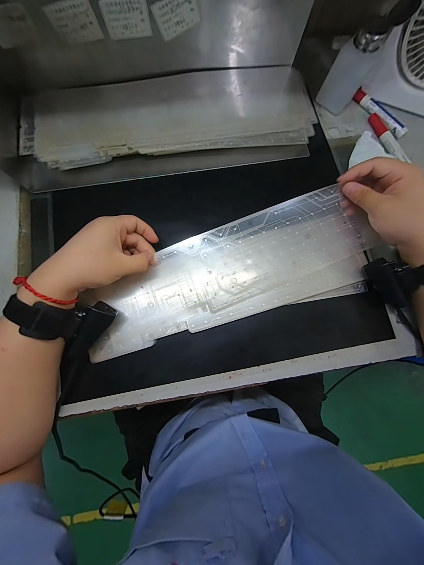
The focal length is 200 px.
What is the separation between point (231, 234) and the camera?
294 mm

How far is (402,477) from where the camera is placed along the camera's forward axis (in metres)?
1.029

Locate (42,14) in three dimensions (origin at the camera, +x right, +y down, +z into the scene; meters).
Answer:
(-0.221, -0.351, 0.268)

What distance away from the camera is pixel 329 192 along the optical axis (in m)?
0.288

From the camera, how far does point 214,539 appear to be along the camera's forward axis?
17.8 centimetres

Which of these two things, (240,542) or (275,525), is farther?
(275,525)

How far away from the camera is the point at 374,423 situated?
44.27 inches

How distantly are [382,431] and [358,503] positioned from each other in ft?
4.327

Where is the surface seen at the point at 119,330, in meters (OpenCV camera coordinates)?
(-0.129, 0.067, 0.284)

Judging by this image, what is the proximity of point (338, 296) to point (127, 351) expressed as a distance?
320mm

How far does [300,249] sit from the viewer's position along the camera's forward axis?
30.7 centimetres

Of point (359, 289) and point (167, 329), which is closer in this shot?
point (167, 329)

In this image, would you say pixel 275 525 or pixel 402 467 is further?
pixel 402 467

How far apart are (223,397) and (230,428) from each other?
112 millimetres

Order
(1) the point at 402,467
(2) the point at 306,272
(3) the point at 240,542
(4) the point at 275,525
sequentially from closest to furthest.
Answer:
(3) the point at 240,542 < (4) the point at 275,525 < (2) the point at 306,272 < (1) the point at 402,467

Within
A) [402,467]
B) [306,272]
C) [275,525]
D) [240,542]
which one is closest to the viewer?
[240,542]

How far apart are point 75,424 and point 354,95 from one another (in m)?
0.964

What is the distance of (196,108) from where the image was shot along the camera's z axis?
1.104ft

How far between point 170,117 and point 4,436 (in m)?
0.462

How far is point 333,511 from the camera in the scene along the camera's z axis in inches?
8.22

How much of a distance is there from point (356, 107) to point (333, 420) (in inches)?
59.21

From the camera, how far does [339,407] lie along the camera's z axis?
4.038ft

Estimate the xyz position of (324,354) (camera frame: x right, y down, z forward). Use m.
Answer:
(0.164, 0.105, 0.298)
